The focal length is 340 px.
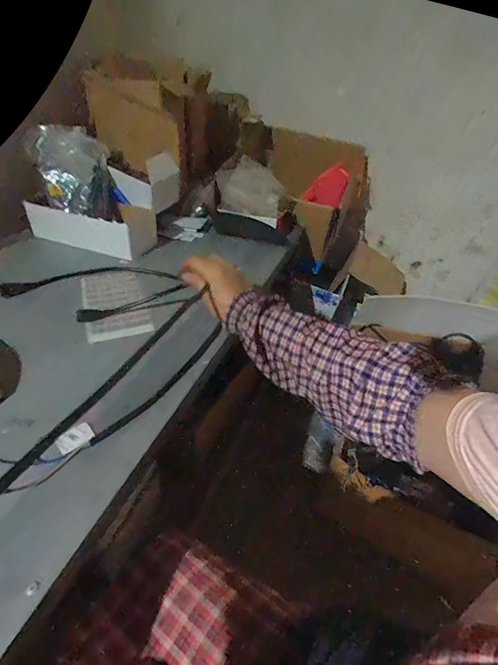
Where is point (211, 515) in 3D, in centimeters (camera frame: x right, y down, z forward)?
(-5.7, 28.3, 51.8)

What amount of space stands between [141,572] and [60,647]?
0.110 m

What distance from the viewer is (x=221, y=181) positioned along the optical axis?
904 mm

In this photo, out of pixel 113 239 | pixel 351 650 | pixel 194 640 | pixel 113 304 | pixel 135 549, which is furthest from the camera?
pixel 113 239

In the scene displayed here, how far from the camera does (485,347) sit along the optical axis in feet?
3.041

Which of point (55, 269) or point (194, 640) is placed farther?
point (55, 269)

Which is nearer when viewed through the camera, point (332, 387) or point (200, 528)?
point (332, 387)

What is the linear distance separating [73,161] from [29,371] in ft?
1.826

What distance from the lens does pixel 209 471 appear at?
0.530 m

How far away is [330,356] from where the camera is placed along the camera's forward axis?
1.306 ft

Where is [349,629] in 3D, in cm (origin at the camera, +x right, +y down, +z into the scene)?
(9.6, 28.1, 31.8)

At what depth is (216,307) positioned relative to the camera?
47.9cm

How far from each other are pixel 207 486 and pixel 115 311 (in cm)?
33.8

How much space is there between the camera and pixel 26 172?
2.702ft

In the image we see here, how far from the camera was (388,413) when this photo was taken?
344mm

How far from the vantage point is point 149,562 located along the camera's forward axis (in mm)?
473

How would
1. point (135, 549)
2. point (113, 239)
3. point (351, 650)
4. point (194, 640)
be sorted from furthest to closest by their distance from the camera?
1. point (113, 239)
2. point (135, 549)
3. point (194, 640)
4. point (351, 650)

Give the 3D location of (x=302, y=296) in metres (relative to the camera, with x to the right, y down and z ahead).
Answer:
(0.198, -0.133, 1.243)

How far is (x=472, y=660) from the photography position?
7.14 inches

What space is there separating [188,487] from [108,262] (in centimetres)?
56.8

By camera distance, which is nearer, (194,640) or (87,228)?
(194,640)

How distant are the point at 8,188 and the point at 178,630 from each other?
98.3 centimetres

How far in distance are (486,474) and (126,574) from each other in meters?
0.457
